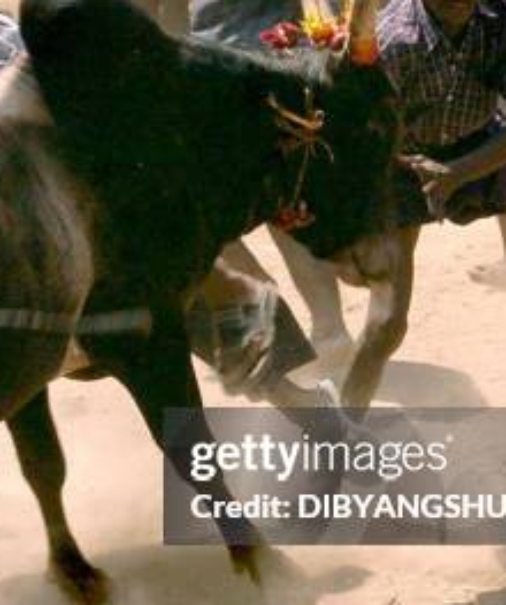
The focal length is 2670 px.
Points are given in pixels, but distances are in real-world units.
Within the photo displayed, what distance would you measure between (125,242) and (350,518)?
4.27ft

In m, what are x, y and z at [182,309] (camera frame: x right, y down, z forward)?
(-0.17, 0.02, 6.59)

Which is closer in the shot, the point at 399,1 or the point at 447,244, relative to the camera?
the point at 399,1

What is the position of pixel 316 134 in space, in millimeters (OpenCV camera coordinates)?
(158, -420, 6687)

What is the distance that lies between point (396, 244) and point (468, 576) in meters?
0.89

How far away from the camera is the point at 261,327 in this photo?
7.28 m

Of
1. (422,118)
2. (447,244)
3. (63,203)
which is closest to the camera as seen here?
(63,203)

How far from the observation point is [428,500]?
7327 mm

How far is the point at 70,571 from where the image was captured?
693 centimetres

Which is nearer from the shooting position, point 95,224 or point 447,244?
point 95,224

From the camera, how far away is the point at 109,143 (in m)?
6.32

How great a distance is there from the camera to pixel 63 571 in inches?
273

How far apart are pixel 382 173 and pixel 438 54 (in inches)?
19.6

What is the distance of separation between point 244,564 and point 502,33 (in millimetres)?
1666

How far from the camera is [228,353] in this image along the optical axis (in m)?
7.34

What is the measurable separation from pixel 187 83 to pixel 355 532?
1421mm

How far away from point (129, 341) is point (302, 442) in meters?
1.12

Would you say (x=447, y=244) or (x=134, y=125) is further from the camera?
(x=447, y=244)

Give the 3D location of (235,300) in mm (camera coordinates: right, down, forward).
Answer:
(-47, -6, 7326)

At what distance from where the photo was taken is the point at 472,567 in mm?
7017

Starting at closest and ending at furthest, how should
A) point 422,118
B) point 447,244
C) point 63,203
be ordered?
point 63,203, point 422,118, point 447,244

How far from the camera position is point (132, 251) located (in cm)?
640

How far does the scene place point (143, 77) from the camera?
20.9ft
